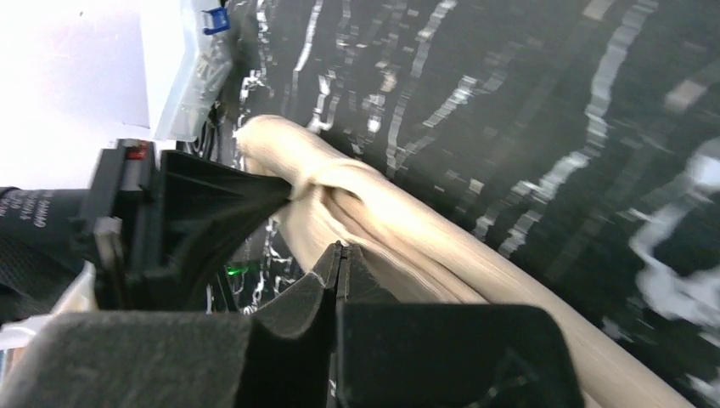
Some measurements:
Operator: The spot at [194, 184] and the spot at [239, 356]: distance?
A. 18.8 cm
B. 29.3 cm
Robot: A
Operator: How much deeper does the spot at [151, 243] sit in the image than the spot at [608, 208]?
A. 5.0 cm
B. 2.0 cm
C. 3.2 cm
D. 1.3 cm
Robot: A
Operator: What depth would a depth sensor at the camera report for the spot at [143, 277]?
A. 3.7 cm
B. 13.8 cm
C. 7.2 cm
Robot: B
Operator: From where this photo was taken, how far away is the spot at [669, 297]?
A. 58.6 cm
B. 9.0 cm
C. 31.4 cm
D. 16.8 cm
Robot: B
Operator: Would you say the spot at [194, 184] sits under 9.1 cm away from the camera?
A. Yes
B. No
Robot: B
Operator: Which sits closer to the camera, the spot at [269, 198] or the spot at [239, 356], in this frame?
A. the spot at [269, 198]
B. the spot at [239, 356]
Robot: B
